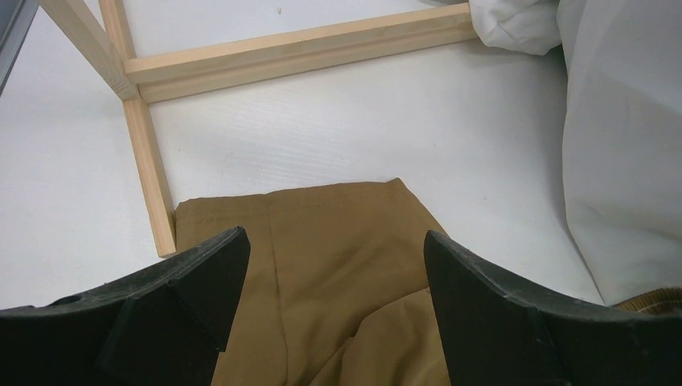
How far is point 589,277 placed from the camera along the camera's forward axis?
32.5 centimetres

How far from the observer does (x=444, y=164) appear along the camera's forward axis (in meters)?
0.326

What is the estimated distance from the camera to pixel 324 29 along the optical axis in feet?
0.932

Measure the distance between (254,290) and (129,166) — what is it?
0.456 ft

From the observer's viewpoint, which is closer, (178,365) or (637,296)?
(178,365)

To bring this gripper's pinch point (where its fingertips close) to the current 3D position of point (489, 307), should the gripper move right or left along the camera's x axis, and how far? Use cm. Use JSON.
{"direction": "right", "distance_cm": 3.8}

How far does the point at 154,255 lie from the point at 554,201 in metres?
0.358

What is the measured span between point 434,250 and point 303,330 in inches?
6.58

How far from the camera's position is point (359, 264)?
0.277 meters

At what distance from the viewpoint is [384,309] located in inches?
9.01

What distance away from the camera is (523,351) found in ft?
0.209

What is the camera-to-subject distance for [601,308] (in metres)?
0.069

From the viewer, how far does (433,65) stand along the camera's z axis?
351mm

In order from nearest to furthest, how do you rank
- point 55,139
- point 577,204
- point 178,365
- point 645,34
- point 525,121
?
point 178,365
point 645,34
point 55,139
point 577,204
point 525,121

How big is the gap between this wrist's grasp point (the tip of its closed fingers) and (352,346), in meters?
0.125

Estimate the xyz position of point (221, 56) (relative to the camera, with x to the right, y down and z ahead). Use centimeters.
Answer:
(-9.4, -10.6, 26.2)

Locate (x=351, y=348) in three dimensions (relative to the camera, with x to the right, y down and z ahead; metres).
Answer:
(0.004, 0.104, 0.239)

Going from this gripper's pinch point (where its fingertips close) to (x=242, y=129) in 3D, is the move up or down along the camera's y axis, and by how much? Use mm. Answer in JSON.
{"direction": "up", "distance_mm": 74}

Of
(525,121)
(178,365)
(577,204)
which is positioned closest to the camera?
(178,365)

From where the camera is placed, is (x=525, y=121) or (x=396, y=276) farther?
(x=525, y=121)

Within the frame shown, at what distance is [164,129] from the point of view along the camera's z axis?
11.17 inches

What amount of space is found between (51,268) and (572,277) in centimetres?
42.7

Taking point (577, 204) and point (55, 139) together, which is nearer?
point (55, 139)

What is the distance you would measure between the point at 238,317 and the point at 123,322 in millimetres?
200

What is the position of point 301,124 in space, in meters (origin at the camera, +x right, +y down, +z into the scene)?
(-0.039, -0.064, 0.308)

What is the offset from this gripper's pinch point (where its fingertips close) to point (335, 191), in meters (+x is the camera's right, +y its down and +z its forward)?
(-0.004, -0.021, 0.144)

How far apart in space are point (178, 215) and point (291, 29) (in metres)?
0.201
